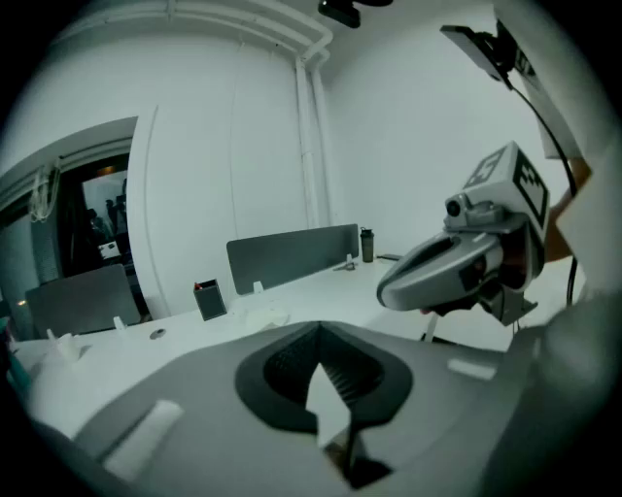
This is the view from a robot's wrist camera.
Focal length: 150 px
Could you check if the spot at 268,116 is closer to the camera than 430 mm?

No

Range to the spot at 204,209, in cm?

It's roughly 64 cm from the lens.

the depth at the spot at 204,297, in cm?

I'd estimate 41 cm.

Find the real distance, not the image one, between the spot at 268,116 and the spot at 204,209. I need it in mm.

Looks like 820 mm.

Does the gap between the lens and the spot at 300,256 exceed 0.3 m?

Yes

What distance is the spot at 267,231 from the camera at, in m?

The depth is 0.90 m.

